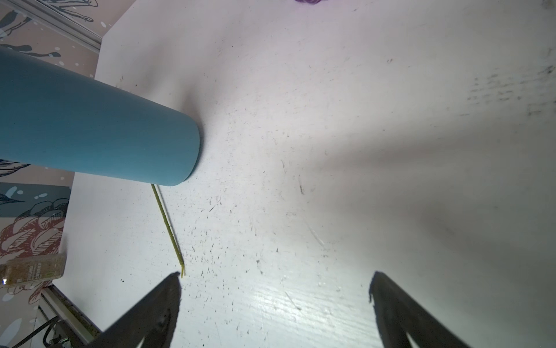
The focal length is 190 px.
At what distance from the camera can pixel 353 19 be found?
0.593ft

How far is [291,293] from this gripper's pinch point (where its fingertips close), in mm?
93

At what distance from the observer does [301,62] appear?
8.03 inches

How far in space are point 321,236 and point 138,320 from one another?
0.131 metres

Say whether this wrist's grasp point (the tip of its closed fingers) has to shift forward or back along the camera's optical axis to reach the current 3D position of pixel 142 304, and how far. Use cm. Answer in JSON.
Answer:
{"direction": "back", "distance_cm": 2.2}

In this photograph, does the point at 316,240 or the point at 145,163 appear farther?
the point at 145,163

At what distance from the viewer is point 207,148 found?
264 mm

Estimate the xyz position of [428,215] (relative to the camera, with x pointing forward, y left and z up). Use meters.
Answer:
(0.130, -0.101, -0.028)

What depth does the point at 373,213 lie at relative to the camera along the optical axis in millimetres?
147

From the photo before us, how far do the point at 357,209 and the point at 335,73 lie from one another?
0.383ft

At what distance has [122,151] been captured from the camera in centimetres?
19.9

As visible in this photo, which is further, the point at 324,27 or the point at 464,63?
the point at 324,27

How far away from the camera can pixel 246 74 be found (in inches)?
9.66

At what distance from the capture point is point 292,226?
7.12 inches

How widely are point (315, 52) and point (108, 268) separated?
0.479m

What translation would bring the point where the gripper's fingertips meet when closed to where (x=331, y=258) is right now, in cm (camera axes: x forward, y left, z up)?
(6.4, -4.5, -1.6)

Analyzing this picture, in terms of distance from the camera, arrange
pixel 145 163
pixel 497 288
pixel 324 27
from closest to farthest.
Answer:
pixel 497 288
pixel 324 27
pixel 145 163

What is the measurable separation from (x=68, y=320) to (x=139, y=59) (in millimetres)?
552

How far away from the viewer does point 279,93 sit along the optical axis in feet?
0.699

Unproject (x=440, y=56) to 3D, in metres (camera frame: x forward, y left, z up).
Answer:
(0.141, -0.118, 0.077)

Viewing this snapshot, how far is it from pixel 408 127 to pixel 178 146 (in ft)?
0.779

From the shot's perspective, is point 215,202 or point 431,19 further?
point 215,202

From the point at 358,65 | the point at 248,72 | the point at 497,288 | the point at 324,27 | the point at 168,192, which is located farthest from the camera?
the point at 168,192

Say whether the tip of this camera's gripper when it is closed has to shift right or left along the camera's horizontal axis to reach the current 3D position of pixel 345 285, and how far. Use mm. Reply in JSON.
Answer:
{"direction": "right", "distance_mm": 54}

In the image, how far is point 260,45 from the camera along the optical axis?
0.790 feet

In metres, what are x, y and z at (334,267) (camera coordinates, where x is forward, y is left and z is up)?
(0.156, -0.046, -0.072)

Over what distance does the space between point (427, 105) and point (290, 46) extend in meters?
0.147
